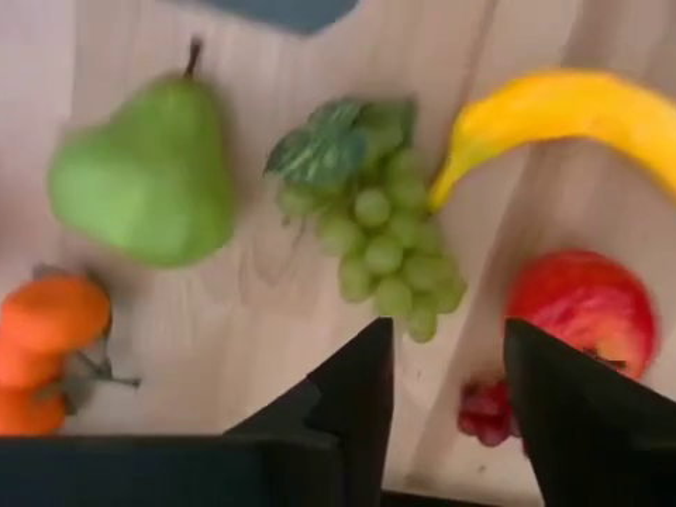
When a scanner sweeps this picture from top to bottom, does it reach the banana later than the red fruit near (579, 296)?
(a) yes
(b) no
Answer:
b
Scanning this photo from bottom to top, which do you reach first, the red fruit near (579, 296) or the banana?
(a) the banana
(b) the red fruit
Answer:
b
